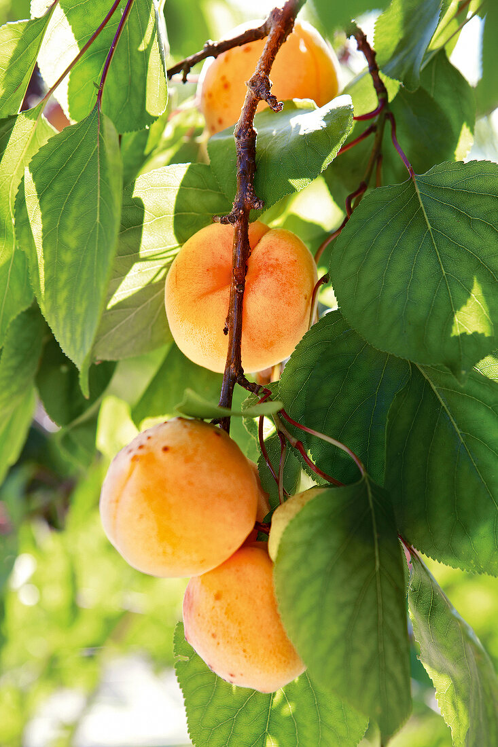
The apricot at (179, 498) lies at a distance from the apricot stem at (217, 49) of about 19.3 cm.
The range from the camera to the apricot stem at (217, 49) is 37.0 cm.
Comparing the spot at pixel (357, 589) and the spot at pixel (409, 415), the smaller distance from the camera belongs to the spot at pixel (357, 589).
From the look of it, the green leaf at (74, 231) is 29.1 cm from the camera.
Out of the apricot at (179, 498) and the spot at pixel (308, 89), the one further from the camera is the spot at pixel (308, 89).
